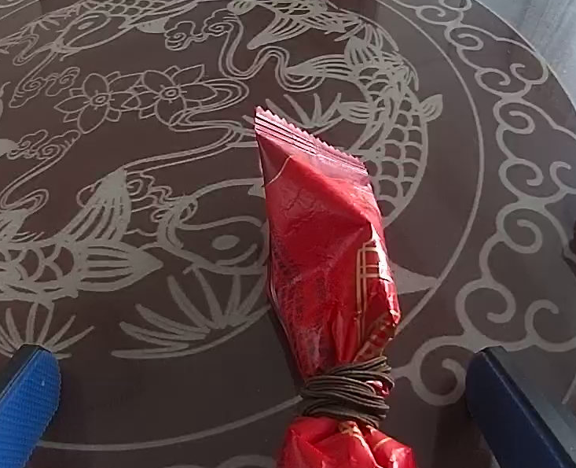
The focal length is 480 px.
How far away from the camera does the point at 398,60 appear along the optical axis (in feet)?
0.53

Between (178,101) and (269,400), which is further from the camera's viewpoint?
(178,101)

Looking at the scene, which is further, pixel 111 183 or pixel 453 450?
pixel 111 183

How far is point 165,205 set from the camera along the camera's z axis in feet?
0.39

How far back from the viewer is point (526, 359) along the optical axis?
10.2 cm

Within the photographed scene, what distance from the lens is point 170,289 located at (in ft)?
0.35

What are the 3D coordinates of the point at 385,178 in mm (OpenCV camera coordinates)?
(27, -15, 130)

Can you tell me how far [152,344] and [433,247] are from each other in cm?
7.1

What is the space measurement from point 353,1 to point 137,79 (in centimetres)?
9.4

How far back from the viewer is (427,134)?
140 mm

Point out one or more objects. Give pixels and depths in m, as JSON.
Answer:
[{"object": "red snack packet", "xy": [335, 304], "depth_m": 0.085}]

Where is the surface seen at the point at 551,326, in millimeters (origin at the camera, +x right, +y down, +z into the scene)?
(66, 23, 107)

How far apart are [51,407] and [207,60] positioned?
119mm

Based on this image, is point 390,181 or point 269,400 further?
point 390,181

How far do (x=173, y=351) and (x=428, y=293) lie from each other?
60 mm

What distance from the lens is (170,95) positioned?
0.471 feet

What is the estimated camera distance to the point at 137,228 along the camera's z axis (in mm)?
114

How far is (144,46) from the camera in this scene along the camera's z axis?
0.16 meters
